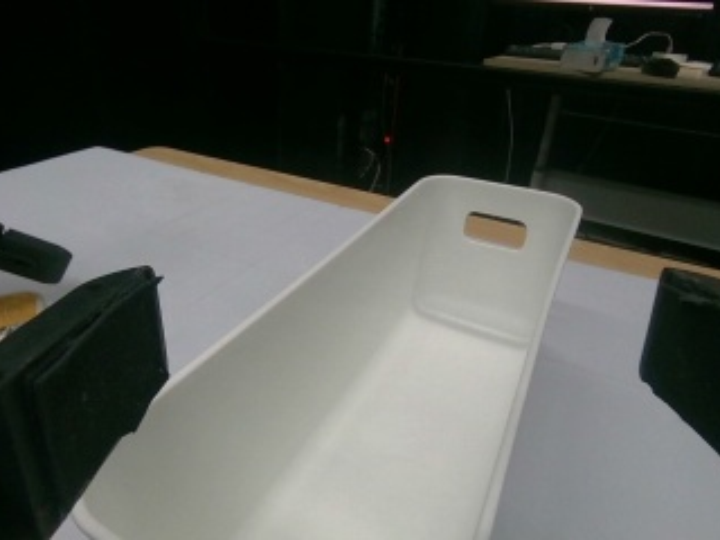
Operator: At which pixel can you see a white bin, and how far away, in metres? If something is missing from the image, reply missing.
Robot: (415,372), 0.297 m
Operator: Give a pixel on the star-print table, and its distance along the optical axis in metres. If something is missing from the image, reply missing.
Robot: missing
